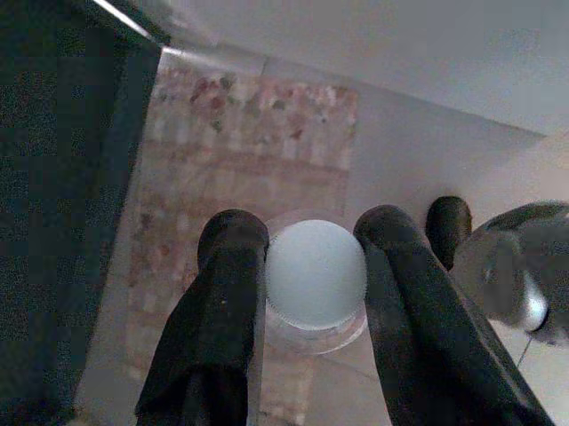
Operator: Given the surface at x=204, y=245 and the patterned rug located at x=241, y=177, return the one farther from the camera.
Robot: The patterned rug located at x=241, y=177.
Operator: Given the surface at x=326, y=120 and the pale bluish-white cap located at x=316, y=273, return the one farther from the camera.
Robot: The surface at x=326, y=120.
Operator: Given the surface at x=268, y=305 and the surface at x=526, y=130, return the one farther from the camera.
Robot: The surface at x=526, y=130.
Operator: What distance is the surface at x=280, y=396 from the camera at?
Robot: 68.9 cm.
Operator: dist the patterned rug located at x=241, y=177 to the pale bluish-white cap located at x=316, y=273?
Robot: 59.2 cm.
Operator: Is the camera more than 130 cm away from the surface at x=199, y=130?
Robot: Nope.
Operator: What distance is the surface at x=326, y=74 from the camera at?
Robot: 62.7 cm.
